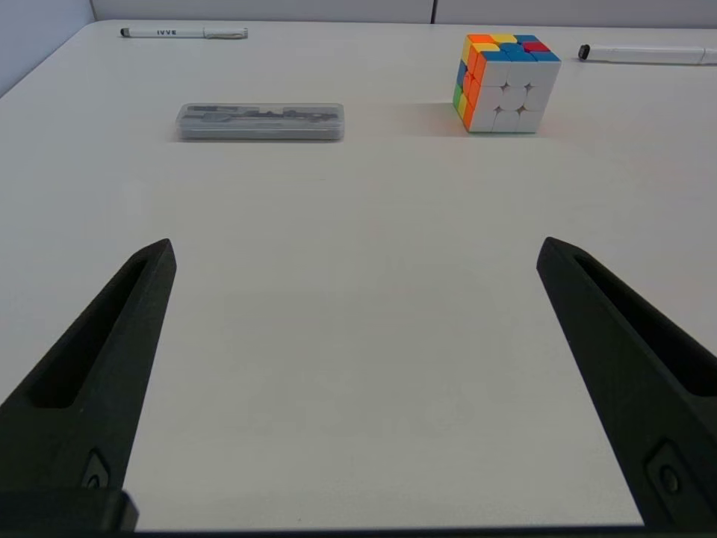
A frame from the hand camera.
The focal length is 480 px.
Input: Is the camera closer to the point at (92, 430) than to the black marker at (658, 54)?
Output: Yes.
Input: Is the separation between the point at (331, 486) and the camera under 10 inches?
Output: Yes.
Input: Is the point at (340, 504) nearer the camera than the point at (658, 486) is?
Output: No.
